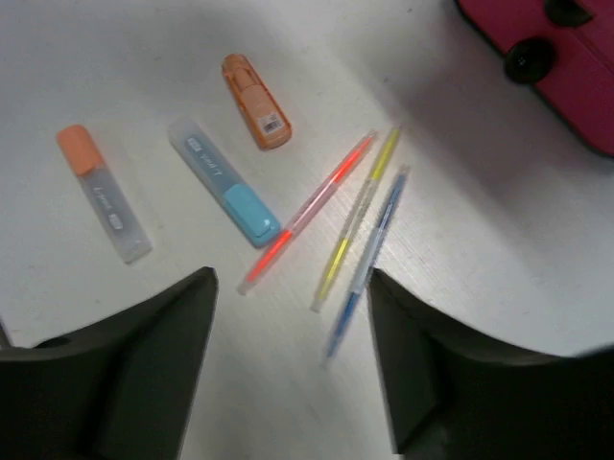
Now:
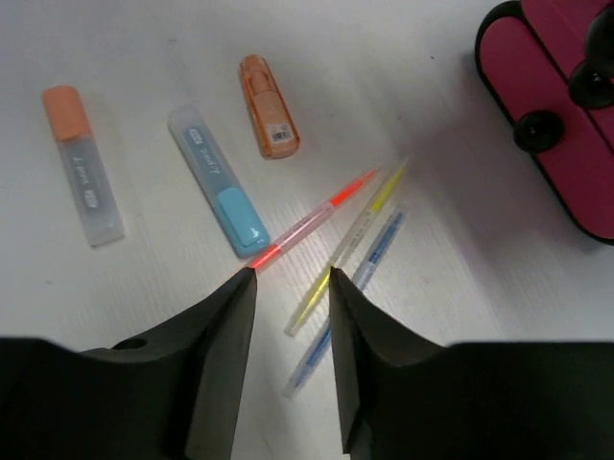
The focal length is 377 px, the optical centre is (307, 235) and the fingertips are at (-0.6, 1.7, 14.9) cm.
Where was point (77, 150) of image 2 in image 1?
[95, 181]
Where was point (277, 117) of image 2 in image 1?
[265, 109]
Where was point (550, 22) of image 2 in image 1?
out of view
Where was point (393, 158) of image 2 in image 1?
[387, 122]
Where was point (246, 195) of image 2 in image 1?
[250, 188]
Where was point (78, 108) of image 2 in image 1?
[88, 143]
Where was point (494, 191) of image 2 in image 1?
[496, 132]
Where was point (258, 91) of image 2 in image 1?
[243, 88]
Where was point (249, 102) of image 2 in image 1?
[237, 100]
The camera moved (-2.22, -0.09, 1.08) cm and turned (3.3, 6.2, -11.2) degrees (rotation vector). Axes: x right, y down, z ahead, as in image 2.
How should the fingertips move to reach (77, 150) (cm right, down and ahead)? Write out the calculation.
In image 1: (95, 181)
Lens distortion: small
With the camera's turn undone = (95, 181) rotated by (-3.3, -6.2, 11.2) degrees = (54, 153)
Disparity in x = 54 - 77 = -23 px
Pixels from centre = 54 - 307 = -253 px
Depth = (focal length * move right - pixels from centre * move ahead) / disparity = (377 * (-2.22) - (-253) * 1.08) / (-23) = (-836.94 - (-273.24)) / (-23) = -563.7 / (-23) = 24.5 cm
Right of the camera ≈ -15.2 cm
Down from the camera ≈ -5.6 cm
From the fingertips = (right, down, depth) - fingertips = (-15.2, -5.6, 24.5) - (-0.6, 1.7, 14.9) = (-14.6, -7.3, 9.6) cm
Between the fingers? no
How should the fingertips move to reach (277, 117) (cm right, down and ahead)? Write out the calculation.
In image 1: (265, 109)
Lens distortion: small
With the camera's turn undone = (265, 109) rotated by (-3.3, -6.2, 11.2) degrees = (248, 121)
Disparity in x = 248 - 277 = -29 px
Pixels from centre = 248 - 307 = -59 px
Depth = (focal length * move right - pixels from centre * move ahead) / disparity = (377 * (-2.22) - (-59) * 1.08) / (-29) = (-836.94 - (-63.72)) / (-29) = -773.22 / (-29) = 26.7 cm
Right of the camera = (x - centre x) * depth / focal length = (277 - 307) * 26.7 / 377 = -2.1 cm
Down from the camera = (y - centre y) * depth / focal length = (117 - 235) * 26.7 / 377 = -8.4 cm
From the fingertips = (right, down, depth) - fingertips = (-2.1, -8.4, 26.7) - (-0.6, 1.7, 14.9) = (-1.5, -10.1, 11.8) cm
Between the fingers? no
